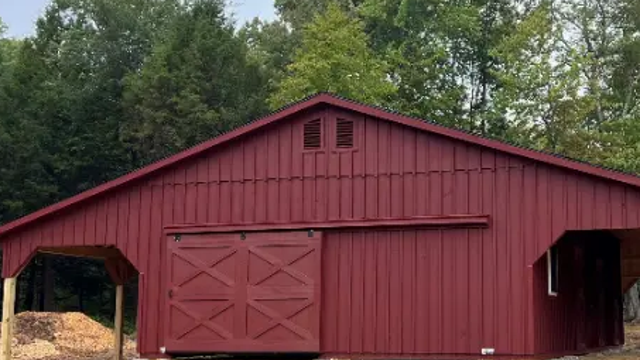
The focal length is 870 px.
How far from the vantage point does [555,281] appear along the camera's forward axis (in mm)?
14417

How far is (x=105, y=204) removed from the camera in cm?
1607

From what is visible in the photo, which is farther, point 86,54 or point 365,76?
point 86,54

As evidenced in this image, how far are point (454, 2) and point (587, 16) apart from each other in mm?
6672

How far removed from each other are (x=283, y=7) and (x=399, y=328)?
33.4 m

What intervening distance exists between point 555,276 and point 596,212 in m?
2.10

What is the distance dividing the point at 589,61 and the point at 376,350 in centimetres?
2081

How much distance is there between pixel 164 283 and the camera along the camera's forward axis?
50.8 ft

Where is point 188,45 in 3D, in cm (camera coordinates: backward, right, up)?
(-3709, -534, 553)

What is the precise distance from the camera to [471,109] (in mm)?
37339

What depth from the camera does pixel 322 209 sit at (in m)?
14.6

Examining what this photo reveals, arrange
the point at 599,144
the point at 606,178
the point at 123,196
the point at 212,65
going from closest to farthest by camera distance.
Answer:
the point at 606,178 → the point at 123,196 → the point at 599,144 → the point at 212,65

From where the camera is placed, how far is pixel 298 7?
4215 centimetres

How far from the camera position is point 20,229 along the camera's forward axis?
1631 cm

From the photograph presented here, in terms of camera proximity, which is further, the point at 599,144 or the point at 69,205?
the point at 599,144

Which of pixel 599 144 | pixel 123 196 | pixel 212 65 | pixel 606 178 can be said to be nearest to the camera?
pixel 606 178

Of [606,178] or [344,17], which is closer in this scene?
[606,178]

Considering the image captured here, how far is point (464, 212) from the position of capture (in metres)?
13.6

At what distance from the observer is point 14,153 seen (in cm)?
3449

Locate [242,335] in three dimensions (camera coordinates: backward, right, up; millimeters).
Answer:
(-14821, -1289, -2622)

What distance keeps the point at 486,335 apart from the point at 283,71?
2747 cm

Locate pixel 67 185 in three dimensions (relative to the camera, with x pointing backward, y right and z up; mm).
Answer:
(-36904, -10151, -258)

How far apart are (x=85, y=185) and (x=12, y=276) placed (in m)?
21.2
